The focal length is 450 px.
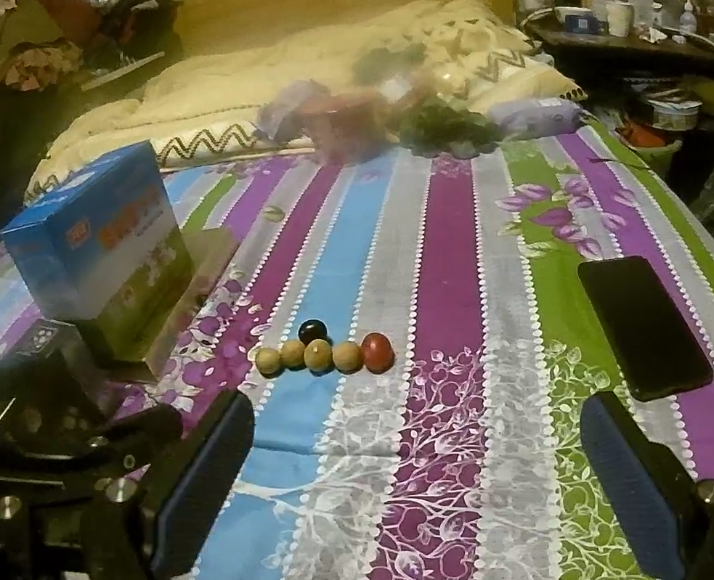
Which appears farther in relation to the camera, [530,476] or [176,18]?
[176,18]

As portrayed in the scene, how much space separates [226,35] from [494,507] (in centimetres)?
200.5

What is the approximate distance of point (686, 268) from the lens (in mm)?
358

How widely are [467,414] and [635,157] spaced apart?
1.747ft

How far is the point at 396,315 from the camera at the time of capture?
41.9 cm

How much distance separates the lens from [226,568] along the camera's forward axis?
248mm

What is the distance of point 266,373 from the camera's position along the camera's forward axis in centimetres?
38.9

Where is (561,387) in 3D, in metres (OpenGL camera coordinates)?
(0.153, -0.075, -0.308)

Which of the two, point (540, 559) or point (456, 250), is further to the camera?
point (456, 250)

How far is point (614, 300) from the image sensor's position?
35.2cm

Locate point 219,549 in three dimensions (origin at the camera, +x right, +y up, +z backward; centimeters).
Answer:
(-9.9, -17.7, -26.0)

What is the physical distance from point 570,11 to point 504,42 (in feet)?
1.285

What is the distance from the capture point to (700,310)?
315mm

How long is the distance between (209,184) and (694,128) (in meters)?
1.311

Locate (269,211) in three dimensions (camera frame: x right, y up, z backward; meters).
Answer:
(-0.129, 0.114, -0.642)

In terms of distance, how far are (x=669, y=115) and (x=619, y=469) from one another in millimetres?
1329

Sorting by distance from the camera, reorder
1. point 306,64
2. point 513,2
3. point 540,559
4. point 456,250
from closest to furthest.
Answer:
point 540,559, point 456,250, point 306,64, point 513,2

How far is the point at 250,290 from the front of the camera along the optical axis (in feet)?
1.642

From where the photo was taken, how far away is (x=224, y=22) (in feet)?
5.394

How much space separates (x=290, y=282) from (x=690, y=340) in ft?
1.340

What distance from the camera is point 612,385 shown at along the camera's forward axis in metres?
0.296

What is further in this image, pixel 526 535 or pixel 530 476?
pixel 530 476

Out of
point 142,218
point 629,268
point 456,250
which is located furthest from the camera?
point 456,250
